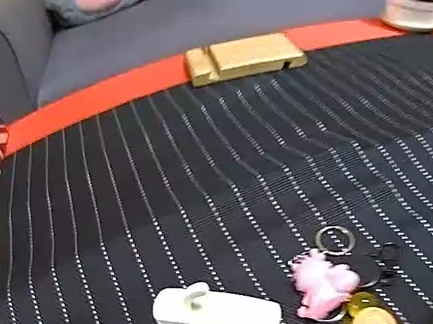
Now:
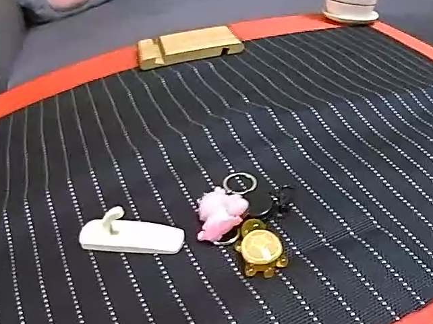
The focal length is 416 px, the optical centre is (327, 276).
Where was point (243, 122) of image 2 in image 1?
[328, 160]
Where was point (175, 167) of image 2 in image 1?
[255, 218]
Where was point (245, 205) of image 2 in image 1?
[354, 279]
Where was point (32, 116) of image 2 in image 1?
[72, 141]
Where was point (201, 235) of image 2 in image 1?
[302, 311]
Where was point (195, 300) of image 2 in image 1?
out of view
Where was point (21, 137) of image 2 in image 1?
[61, 168]
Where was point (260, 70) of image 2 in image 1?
[330, 90]
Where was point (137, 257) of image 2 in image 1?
out of view
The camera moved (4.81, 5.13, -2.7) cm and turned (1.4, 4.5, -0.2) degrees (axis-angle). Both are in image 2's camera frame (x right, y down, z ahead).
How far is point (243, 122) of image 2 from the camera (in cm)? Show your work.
Match in image 1: (328, 160)
Lens distortion: too large to triangulate
Estimated depth ≈ 33.0 cm
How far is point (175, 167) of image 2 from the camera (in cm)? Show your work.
Match in image 1: (255, 218)
Lens distortion: too large to triangulate
Estimated depth ≈ 29.7 cm
